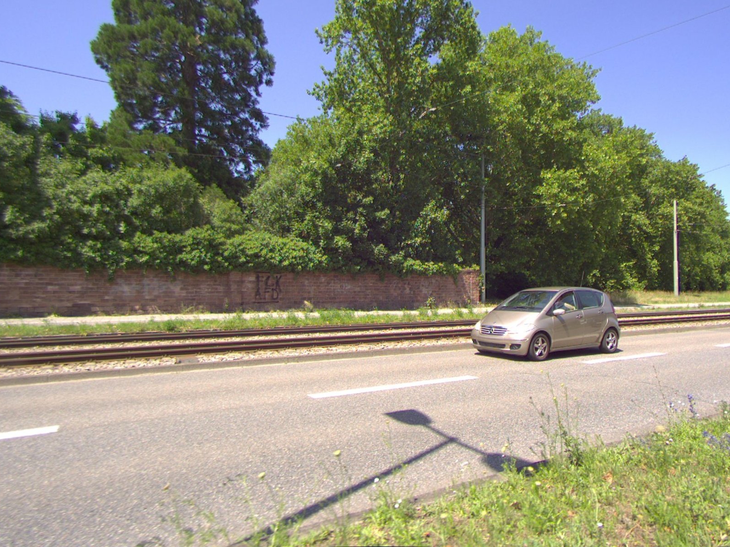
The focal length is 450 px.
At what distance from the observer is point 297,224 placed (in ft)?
76.5

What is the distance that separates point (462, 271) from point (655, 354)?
18616mm

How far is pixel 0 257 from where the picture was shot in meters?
17.9

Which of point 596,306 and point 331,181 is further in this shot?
point 331,181

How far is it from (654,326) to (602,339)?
7381 mm

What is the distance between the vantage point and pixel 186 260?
67.2 ft

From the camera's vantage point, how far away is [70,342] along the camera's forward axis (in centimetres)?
1058

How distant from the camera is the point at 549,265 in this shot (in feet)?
116

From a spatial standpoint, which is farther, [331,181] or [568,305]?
[331,181]

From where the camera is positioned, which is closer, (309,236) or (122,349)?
(122,349)

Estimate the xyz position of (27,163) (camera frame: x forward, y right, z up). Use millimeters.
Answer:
(18570, -13471, 4228)

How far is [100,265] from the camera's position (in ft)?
63.3

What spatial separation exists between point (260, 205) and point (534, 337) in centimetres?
1747

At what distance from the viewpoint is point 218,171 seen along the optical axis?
26.6 metres

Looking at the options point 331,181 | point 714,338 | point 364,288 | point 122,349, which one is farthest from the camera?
point 364,288

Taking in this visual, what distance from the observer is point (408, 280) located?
2619cm

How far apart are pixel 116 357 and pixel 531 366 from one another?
25.2 ft

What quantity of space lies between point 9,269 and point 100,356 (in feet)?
42.8

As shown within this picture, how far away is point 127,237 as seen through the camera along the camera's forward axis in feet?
63.5

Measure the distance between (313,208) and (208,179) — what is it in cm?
650

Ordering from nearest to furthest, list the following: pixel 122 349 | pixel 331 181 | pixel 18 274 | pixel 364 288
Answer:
1. pixel 122 349
2. pixel 18 274
3. pixel 331 181
4. pixel 364 288

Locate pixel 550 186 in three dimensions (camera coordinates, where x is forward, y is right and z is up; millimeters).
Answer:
(27489, 11538, 5184)

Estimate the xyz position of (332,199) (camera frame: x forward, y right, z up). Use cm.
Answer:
(2370, -167, 371)
